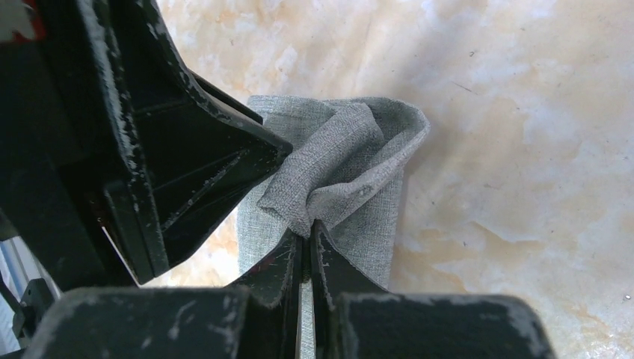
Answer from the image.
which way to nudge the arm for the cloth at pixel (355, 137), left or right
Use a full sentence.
Compared with the jaws, the cloth at pixel (355, 137) is off to the right.

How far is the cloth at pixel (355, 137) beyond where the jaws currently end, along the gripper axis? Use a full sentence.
The along-axis distance from the fingertips to the cloth at pixel (355, 137) works out to 1.2 inches.

